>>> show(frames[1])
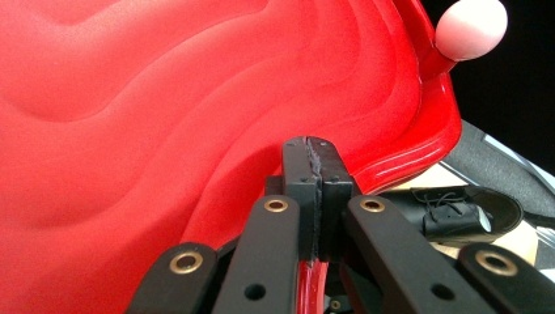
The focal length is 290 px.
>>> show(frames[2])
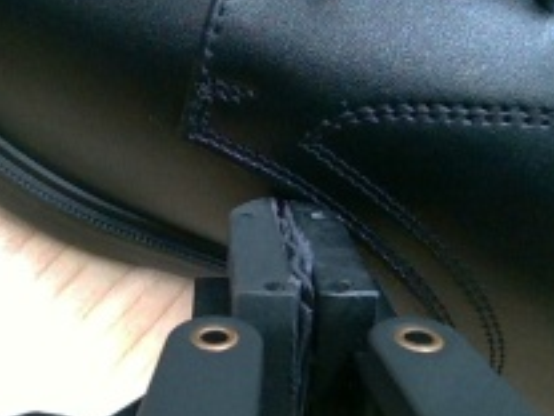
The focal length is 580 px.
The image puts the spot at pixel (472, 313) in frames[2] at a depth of 4.2 in.
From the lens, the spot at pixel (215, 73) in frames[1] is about 4.0 in away.
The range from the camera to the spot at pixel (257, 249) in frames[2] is 3.5 in.
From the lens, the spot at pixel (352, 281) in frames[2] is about 3.2 in away.
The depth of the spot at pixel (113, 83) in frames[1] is 3.2 in.
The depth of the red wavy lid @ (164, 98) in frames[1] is 3.5 in.
